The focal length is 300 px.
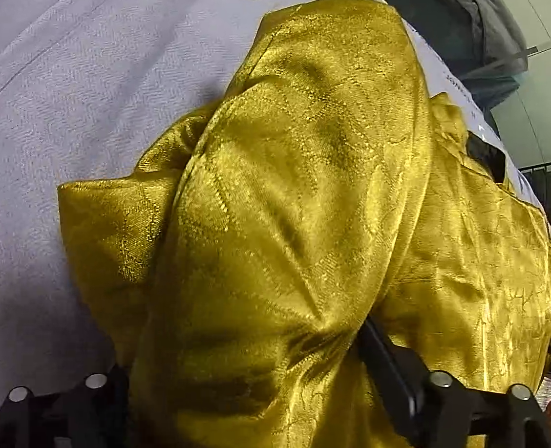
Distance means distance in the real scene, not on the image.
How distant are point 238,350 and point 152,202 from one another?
45mm

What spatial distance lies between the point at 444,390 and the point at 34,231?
0.502 ft

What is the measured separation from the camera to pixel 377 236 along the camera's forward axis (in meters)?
0.09

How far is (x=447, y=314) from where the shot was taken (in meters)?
0.12

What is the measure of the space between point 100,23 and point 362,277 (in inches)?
6.84

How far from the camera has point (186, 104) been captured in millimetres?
134

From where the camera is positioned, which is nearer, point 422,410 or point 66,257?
point 422,410

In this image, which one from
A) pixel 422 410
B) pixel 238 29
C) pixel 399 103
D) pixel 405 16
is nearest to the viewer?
pixel 422 410

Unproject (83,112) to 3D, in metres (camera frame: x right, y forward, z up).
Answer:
(-0.086, 0.108, 0.052)

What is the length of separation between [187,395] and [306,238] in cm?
5.2

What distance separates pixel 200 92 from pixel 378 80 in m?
0.09

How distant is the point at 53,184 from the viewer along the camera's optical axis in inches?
3.91

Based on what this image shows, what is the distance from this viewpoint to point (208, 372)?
67 millimetres

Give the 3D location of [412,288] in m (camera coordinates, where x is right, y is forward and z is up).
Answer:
(0.059, 0.119, -0.027)

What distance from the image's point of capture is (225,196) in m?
0.07

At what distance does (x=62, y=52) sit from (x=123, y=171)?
78mm

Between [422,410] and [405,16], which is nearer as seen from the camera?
[422,410]

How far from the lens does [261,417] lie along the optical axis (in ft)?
0.21

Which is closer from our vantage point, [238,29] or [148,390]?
[148,390]

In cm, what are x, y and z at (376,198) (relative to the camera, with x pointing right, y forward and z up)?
(3.0, 8.5, 0.8)

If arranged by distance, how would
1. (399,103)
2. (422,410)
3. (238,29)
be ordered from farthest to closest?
1. (238,29)
2. (399,103)
3. (422,410)

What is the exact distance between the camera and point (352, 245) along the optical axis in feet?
0.27

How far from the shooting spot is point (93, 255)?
77mm
